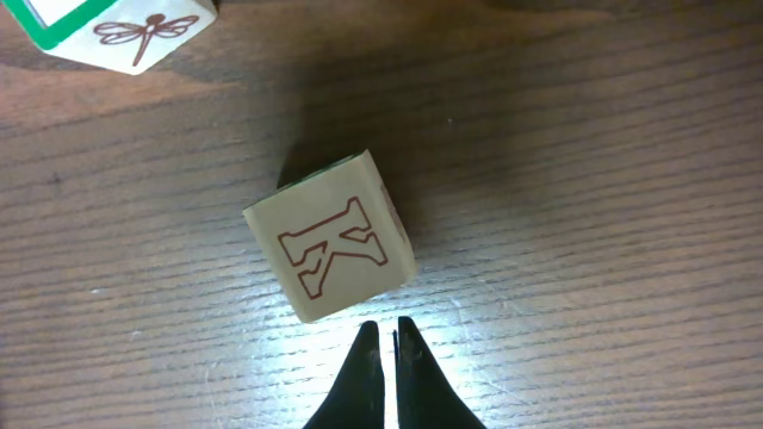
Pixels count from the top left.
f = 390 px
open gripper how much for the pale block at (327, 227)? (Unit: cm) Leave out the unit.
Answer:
3.1
